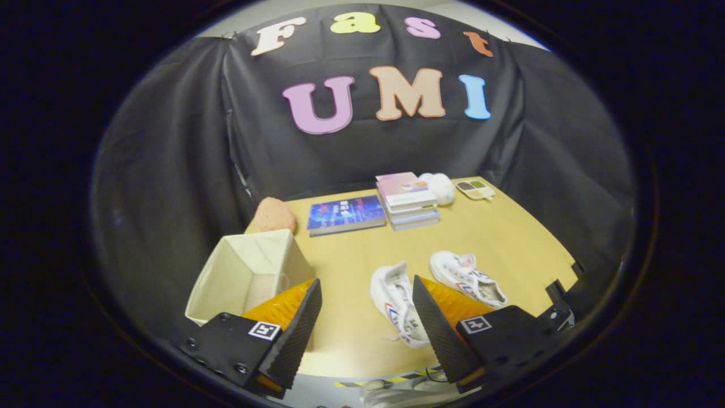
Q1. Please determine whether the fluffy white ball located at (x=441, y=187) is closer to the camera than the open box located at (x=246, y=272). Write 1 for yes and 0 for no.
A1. 0

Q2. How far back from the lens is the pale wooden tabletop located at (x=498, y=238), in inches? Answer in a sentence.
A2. From the lens, the pale wooden tabletop located at (x=498, y=238) is about 19.1 in away.

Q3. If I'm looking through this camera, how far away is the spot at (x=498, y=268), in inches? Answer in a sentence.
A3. From where the picture was taken, the spot at (x=498, y=268) is about 14.9 in away.

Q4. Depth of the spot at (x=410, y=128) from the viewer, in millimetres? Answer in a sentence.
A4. The spot at (x=410, y=128) has a depth from the camera of 773 mm.

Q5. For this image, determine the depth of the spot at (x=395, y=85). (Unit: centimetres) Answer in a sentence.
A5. Measured from the camera, the spot at (x=395, y=85) is 64.0 cm away.

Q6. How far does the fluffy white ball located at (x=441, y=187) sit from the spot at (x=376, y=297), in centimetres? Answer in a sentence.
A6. The segment joining the spot at (x=376, y=297) and the fluffy white ball located at (x=441, y=187) has a length of 48.0 cm.

